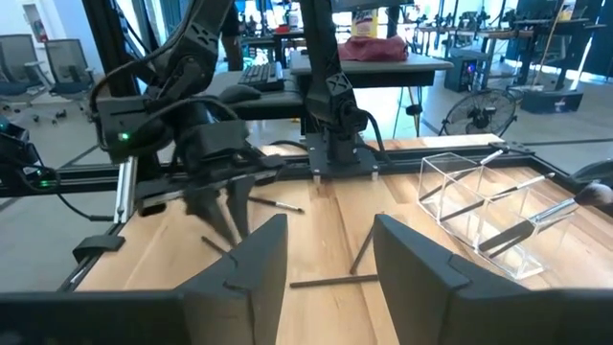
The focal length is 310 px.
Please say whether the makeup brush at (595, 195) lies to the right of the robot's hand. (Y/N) Y
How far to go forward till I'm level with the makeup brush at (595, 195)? Estimated 17.4 cm.
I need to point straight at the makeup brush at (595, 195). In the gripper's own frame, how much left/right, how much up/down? You'd move 27.0 cm right and 6.8 cm down.
